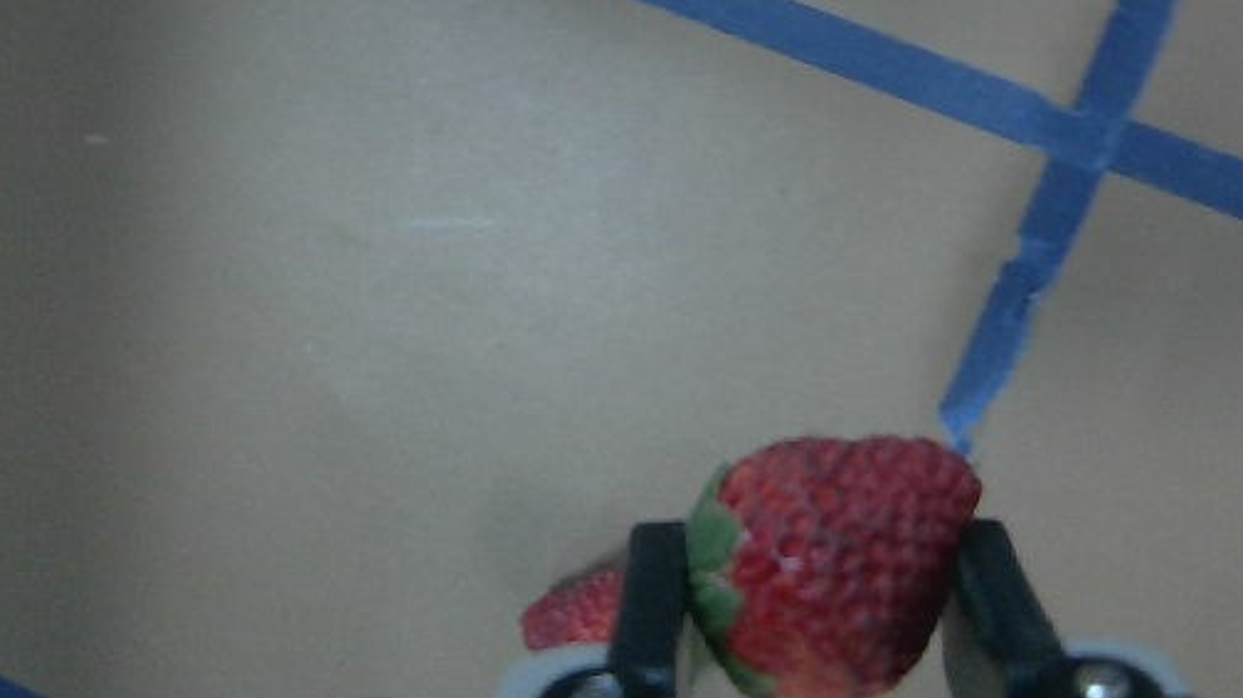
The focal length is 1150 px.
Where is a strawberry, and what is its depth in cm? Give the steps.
Pixel: (820, 541)
Endpoints: (689, 572), (950, 572)
Size in the image = 950 - 689 = 261 px
True size ~ 3.2 cm
Distance = focal length * true size / size in the image = 1150 * 3.2 / 261 = 14.1 cm
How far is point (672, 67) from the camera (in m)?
0.210
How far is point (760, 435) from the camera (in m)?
0.227
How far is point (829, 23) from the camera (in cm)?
20.2
